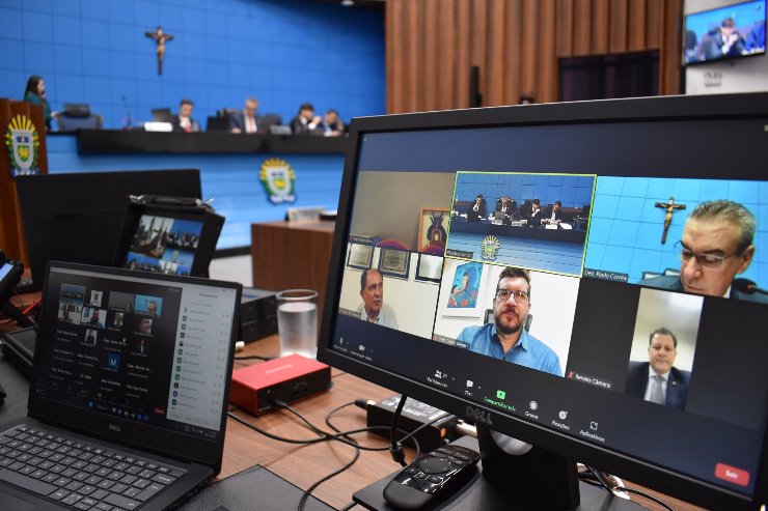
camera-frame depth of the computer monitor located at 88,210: 2212 mm
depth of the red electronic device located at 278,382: 1758 mm
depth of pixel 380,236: 1492 mm
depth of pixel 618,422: 1254 mm
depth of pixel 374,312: 1486 mm
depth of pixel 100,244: 2234 mm
